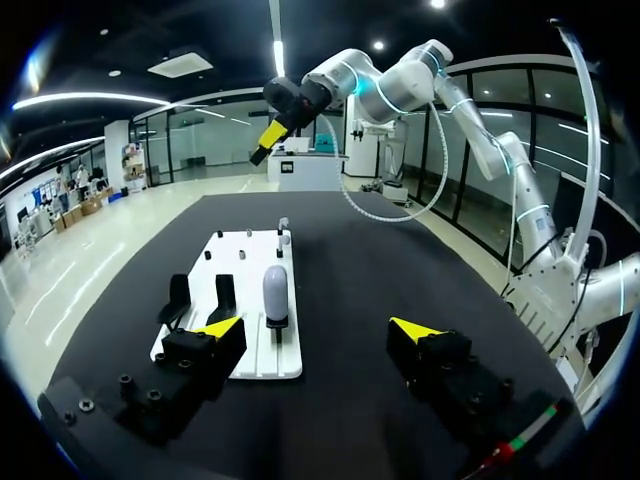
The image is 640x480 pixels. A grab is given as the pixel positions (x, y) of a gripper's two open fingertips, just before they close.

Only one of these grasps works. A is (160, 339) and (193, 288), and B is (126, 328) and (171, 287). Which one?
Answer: A

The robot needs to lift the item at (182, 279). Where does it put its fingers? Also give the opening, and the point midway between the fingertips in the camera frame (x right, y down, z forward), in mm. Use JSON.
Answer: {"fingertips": [[157, 306], [203, 310]], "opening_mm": 68, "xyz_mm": [-166, 75, 193]}

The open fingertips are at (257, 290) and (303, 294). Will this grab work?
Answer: Yes

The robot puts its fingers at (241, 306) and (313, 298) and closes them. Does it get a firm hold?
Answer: Yes

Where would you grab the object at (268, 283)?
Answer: [[253, 302], [300, 303]]

